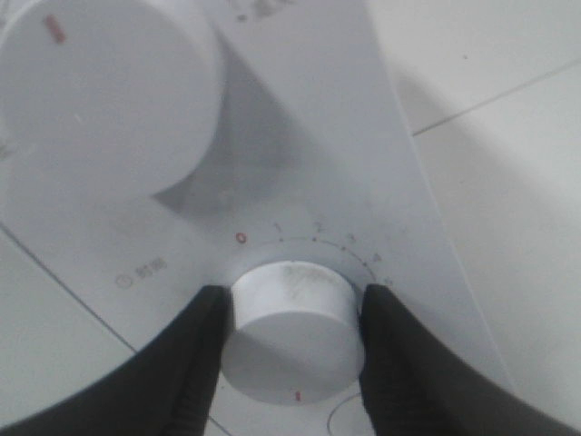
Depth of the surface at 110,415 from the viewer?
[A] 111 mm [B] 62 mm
B
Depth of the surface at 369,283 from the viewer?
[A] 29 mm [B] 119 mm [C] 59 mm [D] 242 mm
B
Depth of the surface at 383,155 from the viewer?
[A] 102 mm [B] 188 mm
A
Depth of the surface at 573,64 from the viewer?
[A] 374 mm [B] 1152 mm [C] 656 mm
A
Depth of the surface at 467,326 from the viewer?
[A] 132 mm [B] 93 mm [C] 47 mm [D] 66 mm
A
